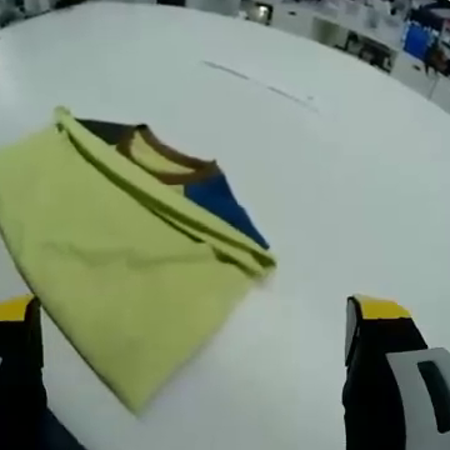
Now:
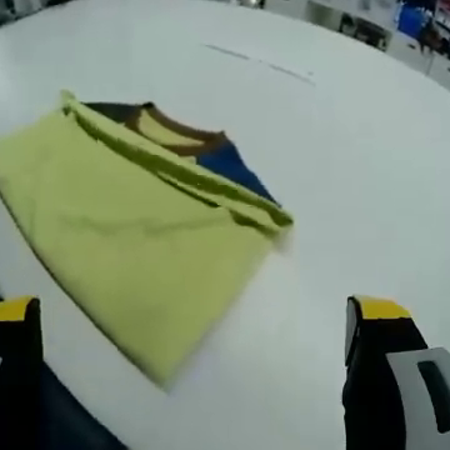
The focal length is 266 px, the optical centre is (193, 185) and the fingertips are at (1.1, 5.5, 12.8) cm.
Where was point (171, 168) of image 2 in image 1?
[158, 199]
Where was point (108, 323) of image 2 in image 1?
[88, 350]
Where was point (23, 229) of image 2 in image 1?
[11, 249]
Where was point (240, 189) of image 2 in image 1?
[225, 226]
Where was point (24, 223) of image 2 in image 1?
[12, 243]
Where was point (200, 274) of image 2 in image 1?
[179, 310]
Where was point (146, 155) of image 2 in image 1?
[134, 183]
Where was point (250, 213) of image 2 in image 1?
[233, 251]
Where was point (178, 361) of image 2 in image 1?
[152, 392]
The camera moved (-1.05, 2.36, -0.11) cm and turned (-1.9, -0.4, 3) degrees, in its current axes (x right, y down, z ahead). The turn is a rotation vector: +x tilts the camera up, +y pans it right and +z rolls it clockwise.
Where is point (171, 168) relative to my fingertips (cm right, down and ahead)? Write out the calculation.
Match in image 1: (158, 199)
Lens distortion: small
Without the rotation = (158, 199) rotated by (1.9, 0.4, -3) degrees = (160, 192)
Parallax in y = 192 - 168 = 24 px
Pixels from centre = 192 - 185 = 7 px
Depth = (focal length * move down - pixels from centre * move ahead) / parallax = (266 * 2.36 - 7 * (-0.11)) / 24 = (627.76 - (-0.77)) / 24 = 628.53 / 24 = 26.2 cm
Right of the camera = (x - centre x) * depth / focal length = (171 - 193) * 26.2 / 266 = -2.2 cm
Down from the camera = (y - centre y) * depth / focal length = (168 - 185) * 26.2 / 266 = -1.7 cm
From the fingertips = (right, down, depth) - fingertips = (-2.2, -1.7, 26.2) - (1.1, 5.5, 12.8) = (-3.3, -7.2, 13.4) cm
Would the fingertips close on that exact spot? no
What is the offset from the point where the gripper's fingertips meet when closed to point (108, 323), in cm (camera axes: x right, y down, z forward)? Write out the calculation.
Match in image 1: (88, 350)
Lens distortion: too large to triangulate
Depth ≈ 16.9 cm
Right of the camera ≈ -6.2 cm
Down from the camera ≈ 10.1 cm
From the fingertips = (right, down, depth) - fingertips = (-6.2, 10.1, 16.9) - (1.1, 5.5, 12.8) = (-7.3, 4.6, 4.1) cm
Would the fingertips close on that exact spot? no
